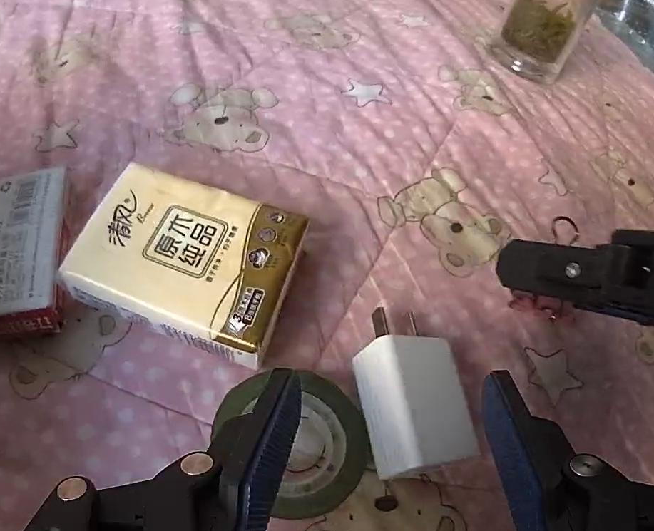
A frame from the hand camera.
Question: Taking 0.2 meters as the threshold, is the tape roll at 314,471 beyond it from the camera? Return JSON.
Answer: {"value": false}

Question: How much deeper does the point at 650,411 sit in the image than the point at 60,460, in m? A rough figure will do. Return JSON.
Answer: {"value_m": 0.04}

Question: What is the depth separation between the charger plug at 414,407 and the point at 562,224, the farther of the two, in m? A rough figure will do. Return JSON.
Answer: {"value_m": 0.09}

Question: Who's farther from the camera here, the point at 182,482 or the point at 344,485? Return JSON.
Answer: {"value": "point at 344,485"}

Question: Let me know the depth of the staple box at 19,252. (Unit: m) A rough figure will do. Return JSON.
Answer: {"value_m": 0.13}

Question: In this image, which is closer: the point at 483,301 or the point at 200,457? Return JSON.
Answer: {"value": "point at 200,457"}

